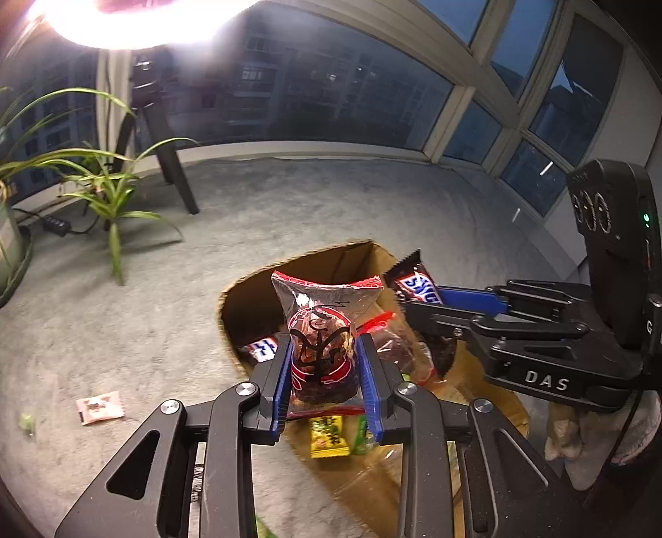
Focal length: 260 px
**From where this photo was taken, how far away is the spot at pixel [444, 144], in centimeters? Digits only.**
72.1

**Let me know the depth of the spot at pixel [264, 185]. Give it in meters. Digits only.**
0.382

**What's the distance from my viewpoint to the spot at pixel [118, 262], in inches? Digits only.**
7.7

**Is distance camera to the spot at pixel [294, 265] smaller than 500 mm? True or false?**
true

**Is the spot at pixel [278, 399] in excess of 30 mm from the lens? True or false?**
true

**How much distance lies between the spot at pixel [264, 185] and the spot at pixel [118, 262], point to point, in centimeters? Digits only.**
25.4

